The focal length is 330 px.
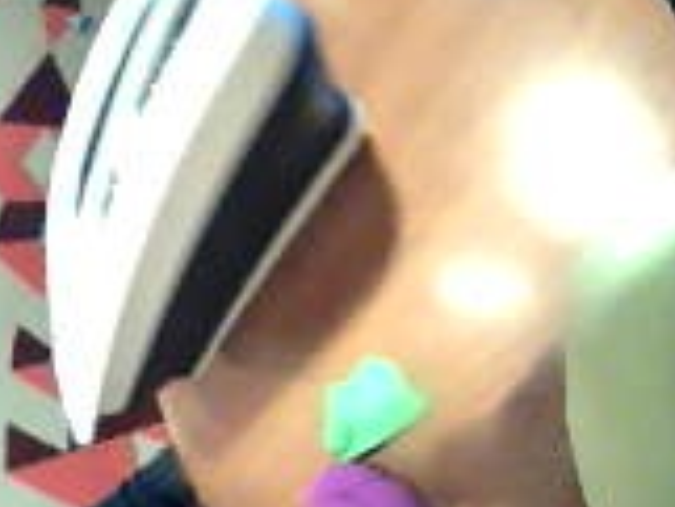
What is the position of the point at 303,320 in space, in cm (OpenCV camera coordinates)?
(-2.2, 4.4, 21.3)

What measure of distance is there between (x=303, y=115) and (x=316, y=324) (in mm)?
129

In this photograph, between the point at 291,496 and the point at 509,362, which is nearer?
the point at 509,362

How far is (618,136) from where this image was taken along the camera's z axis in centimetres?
11.5

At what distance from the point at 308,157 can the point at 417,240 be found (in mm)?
71

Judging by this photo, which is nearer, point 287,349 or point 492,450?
point 492,450

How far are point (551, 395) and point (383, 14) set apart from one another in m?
0.26

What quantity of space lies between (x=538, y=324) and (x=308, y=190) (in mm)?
132

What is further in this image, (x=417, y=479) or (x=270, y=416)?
(x=270, y=416)

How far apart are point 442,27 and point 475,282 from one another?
159 mm

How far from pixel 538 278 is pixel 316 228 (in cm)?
13.7

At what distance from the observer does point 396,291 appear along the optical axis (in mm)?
174

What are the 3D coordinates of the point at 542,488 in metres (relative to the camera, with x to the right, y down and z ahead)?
(0.097, 0.107, 0.110)

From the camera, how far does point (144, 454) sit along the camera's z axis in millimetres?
1155

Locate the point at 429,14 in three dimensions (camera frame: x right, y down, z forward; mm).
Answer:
(59, -159, 184)

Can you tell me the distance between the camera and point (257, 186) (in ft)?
0.45

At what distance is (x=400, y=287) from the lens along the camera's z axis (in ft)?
0.57

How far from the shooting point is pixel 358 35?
0.22 m

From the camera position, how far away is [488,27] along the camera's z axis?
0.521ft

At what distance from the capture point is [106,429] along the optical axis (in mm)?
1140

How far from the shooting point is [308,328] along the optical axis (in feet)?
0.69
